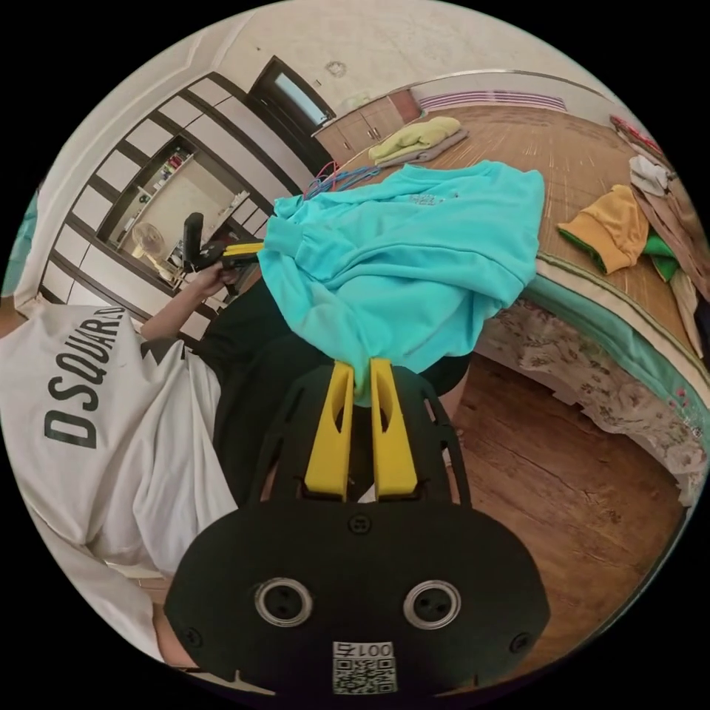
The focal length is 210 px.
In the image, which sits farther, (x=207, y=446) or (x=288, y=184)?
(x=288, y=184)

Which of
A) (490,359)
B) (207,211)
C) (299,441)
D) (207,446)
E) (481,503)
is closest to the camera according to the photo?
(299,441)

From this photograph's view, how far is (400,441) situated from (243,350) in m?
0.282

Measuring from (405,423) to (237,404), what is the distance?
0.565 feet

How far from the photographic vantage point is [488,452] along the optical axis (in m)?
0.535

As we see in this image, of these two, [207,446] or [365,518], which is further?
[207,446]

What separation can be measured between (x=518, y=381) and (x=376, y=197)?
2.189 ft

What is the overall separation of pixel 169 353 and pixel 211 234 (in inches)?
115.02

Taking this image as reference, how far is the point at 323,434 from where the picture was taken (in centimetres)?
7.4

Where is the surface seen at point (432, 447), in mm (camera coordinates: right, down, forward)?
(27, 31, 69)

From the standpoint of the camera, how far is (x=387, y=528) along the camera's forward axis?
43 millimetres

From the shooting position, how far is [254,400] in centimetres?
18.4

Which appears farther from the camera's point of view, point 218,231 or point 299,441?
point 218,231

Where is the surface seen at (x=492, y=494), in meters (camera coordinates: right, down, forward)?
(0.412, 0.406, 0.477)

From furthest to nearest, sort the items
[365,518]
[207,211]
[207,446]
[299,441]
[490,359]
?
[207,211], [490,359], [207,446], [299,441], [365,518]

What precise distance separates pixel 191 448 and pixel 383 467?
195mm

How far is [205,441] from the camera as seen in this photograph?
0.161 meters

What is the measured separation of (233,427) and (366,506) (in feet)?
0.570

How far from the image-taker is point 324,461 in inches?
2.58

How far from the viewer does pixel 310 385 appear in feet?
0.309

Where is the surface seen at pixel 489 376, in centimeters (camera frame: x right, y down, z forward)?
(44.3, 5.0, 61.5)

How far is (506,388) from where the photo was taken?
0.571m

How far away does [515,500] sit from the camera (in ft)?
1.399
